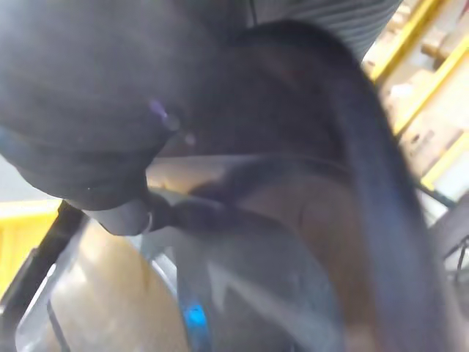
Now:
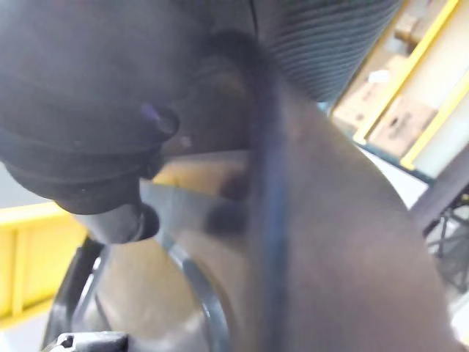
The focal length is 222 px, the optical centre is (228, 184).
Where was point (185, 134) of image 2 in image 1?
on the gripper
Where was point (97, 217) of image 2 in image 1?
on the gripper
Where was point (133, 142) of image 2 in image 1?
on the gripper
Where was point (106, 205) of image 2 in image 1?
on the gripper
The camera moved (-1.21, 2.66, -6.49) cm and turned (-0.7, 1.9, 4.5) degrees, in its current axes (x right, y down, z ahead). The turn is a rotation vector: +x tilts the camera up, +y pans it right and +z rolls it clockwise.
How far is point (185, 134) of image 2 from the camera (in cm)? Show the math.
In image 1: it moves with the camera, so can't triangulate
Depth: about 8.9 cm
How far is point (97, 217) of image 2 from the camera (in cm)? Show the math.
In image 1: it moves with the camera, so can't triangulate
Depth: about 8.5 cm
